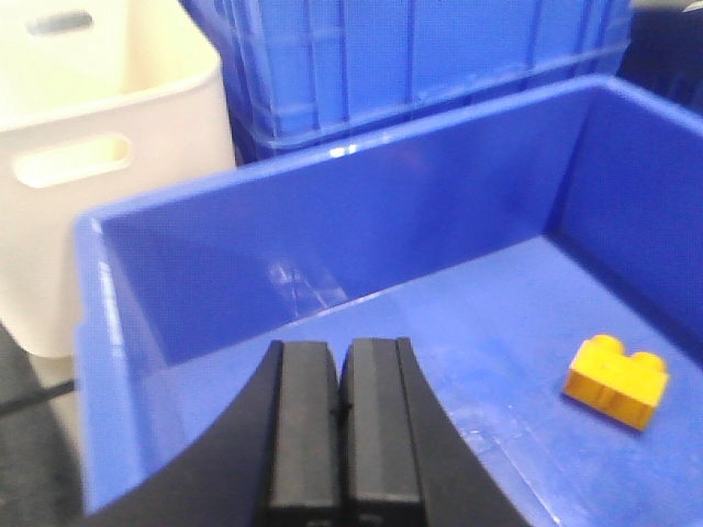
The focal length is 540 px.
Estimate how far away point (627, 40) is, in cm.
57.4
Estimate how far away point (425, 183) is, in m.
0.478
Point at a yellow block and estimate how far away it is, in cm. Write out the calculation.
Location: (621, 384)
Opposite edges: (600, 411), (627, 357)
Size in pixels = √((627 − 600)² + (411 − 357)²) = 60 px
True size ≈ 4.6 cm
Distance = focal length × true size ÷ size in pixels = 540 × 4.6 ÷ 60 = 41.4 cm
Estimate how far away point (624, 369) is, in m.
0.411
